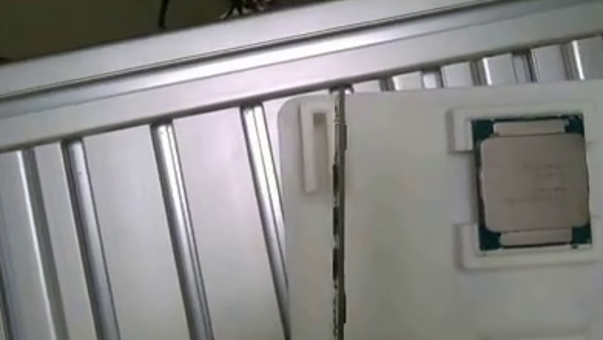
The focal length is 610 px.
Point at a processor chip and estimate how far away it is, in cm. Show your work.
Position in the image: (531, 158)
Opposite edges: (528, 118), (535, 246)
Apparent span = √((535 - 528)² + (246 - 118)²) = 128 px
Physical span ≈ 5.1 cm
Depth = focal length · physical span / apparent span = 610 · 5.1 / 128 = 24.3 cm
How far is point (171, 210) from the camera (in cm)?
26.3
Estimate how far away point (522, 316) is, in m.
0.251
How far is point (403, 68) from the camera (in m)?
0.263
